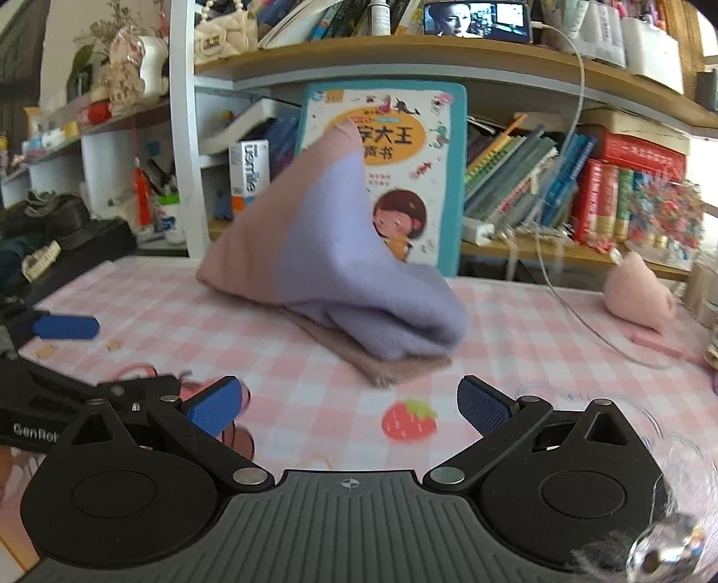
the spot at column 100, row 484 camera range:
1.7 in
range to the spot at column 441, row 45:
12.9 in
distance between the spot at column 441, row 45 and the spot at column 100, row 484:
19.3 in
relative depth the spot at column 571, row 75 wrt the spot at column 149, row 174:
-18.8 in
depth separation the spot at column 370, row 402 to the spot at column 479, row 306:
4.8 in
